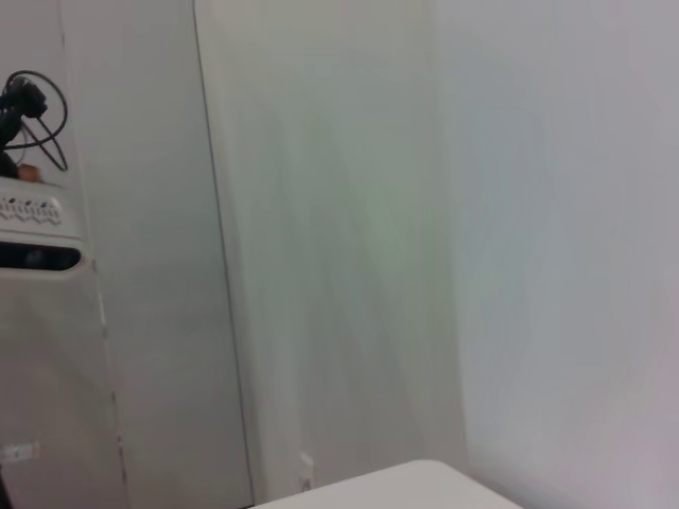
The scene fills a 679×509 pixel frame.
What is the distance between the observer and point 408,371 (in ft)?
2.727

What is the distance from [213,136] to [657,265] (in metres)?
1.022

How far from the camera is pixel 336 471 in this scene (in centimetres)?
105.2

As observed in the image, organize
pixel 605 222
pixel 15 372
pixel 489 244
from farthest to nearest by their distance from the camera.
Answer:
pixel 15 372, pixel 489 244, pixel 605 222

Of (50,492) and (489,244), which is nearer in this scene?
(489,244)

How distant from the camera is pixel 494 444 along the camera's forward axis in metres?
0.701

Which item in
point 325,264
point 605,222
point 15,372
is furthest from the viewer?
point 15,372

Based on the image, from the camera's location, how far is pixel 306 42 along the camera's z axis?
0.957 meters

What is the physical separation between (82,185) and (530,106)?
1.002 meters

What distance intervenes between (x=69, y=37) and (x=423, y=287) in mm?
972

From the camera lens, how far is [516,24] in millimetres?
585

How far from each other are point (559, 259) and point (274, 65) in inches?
25.68

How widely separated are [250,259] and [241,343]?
20.9 centimetres

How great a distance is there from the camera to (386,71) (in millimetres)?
789

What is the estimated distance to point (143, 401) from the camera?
133.2cm

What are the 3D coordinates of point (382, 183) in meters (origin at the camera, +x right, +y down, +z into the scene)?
(0.047, -0.094, 0.830)

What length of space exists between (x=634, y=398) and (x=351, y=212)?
1.560 feet

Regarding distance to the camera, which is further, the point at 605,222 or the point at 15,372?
the point at 15,372

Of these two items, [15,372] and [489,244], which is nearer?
[489,244]

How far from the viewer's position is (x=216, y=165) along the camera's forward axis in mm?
1342

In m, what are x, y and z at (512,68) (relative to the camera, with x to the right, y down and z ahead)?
(0.154, -0.174, 0.596)

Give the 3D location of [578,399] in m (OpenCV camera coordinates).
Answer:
(0.210, 0.129, 0.584)

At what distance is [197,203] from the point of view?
1371mm
